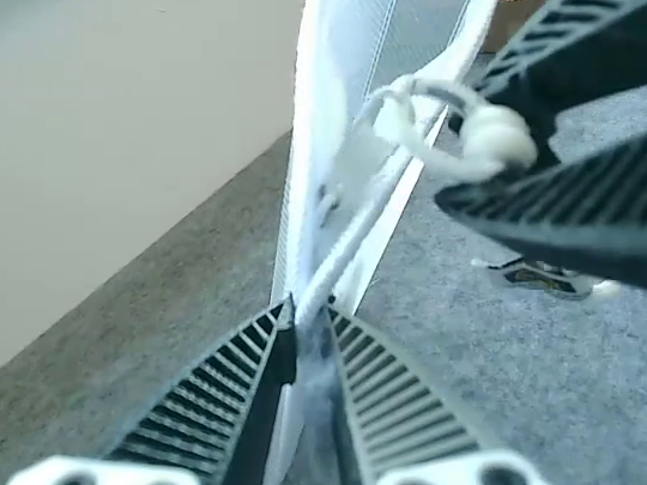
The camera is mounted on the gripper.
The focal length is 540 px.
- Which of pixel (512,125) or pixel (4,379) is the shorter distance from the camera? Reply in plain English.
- Comparing pixel (512,125) and pixel (4,379), the smaller distance from the camera belongs to pixel (512,125).
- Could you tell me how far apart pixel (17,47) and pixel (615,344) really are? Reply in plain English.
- Going straight from pixel (17,47) to pixel (615,344) covers 42.7 cm.
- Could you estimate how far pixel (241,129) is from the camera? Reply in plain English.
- Pixel (241,129) lies at roughly 53.2 cm from the camera.
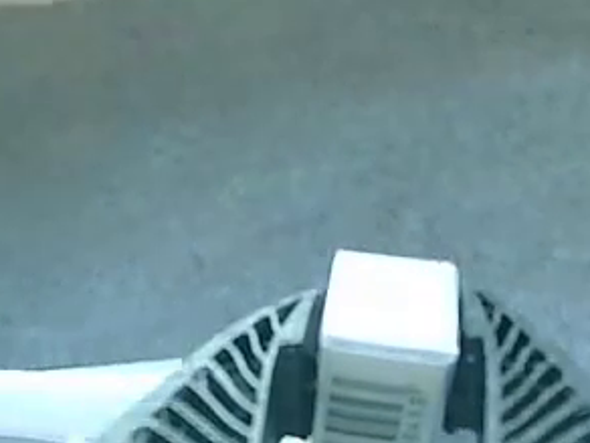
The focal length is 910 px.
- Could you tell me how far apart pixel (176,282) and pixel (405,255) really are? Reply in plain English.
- Going straight from pixel (176,282) to pixel (405,255) covers 13.0 cm.
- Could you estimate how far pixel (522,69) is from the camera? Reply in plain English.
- Pixel (522,69) lies at roughly 41.8 cm from the camera.
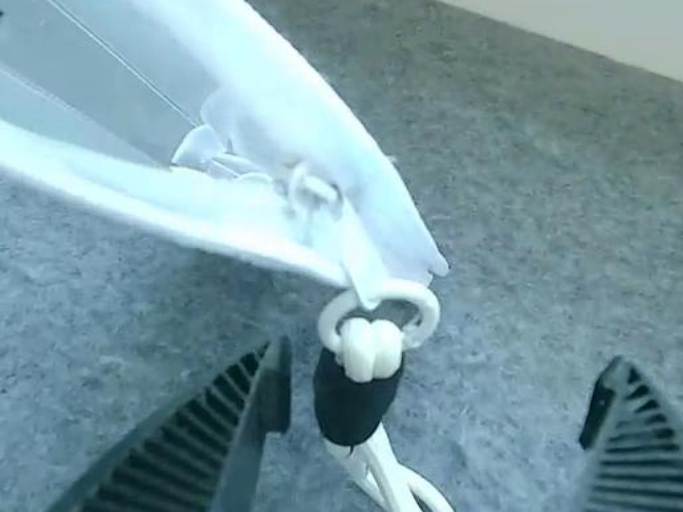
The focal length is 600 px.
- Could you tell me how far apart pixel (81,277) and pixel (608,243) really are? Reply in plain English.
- Going straight from pixel (81,277) to pixel (608,243) covers 25.6 cm.
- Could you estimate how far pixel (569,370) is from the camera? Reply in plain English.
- Pixel (569,370) lies at roughly 25.5 cm from the camera.
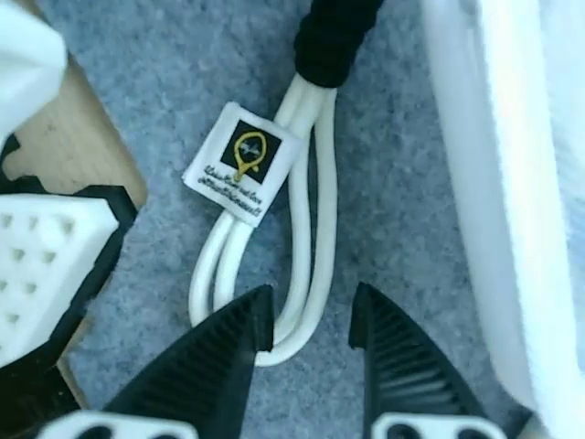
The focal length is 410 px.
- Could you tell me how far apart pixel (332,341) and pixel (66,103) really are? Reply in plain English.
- Going straight from pixel (332,341) to pixel (66,103) covers 11.3 cm.
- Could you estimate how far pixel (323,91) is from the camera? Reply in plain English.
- Pixel (323,91) lies at roughly 12.0 cm from the camera.
